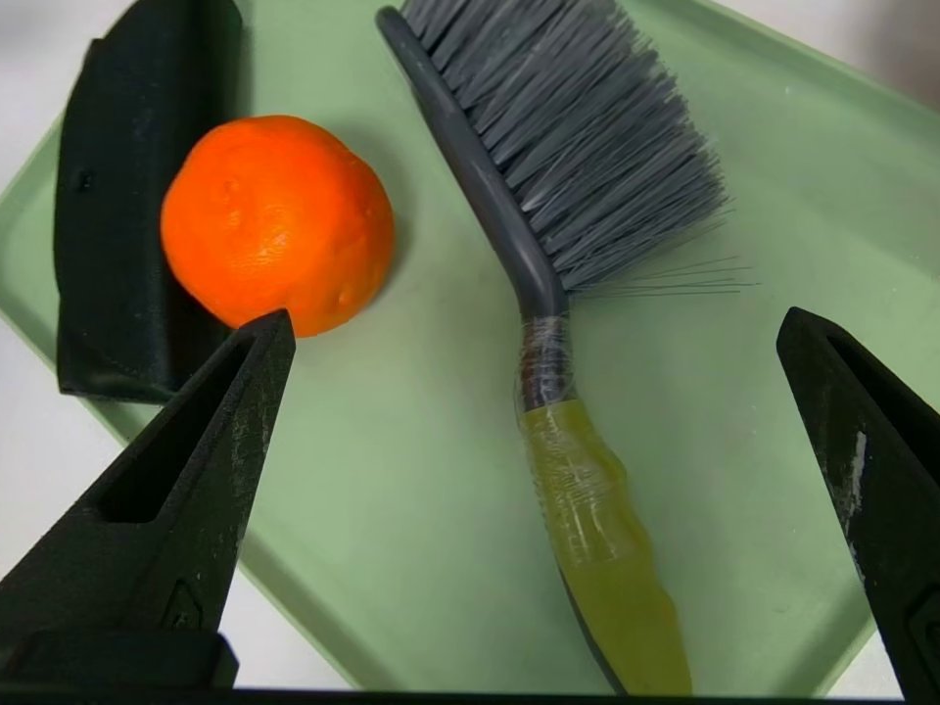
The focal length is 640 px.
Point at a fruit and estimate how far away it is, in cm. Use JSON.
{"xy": [277, 220], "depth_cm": 18.7}
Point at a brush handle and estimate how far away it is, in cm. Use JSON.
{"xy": [591, 490], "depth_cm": 19.1}
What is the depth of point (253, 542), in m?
0.245
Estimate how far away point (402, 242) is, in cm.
25.2
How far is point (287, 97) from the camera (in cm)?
27.8
